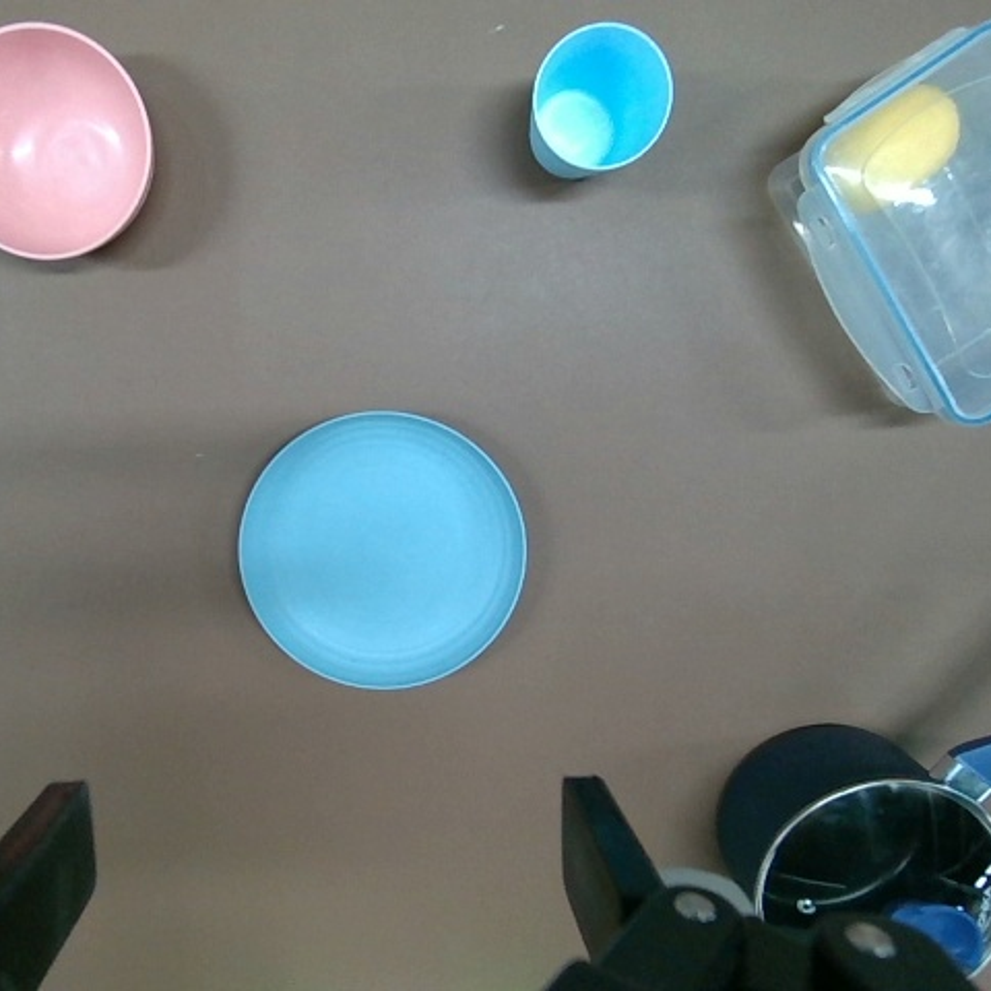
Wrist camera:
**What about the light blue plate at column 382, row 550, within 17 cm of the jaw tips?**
No.

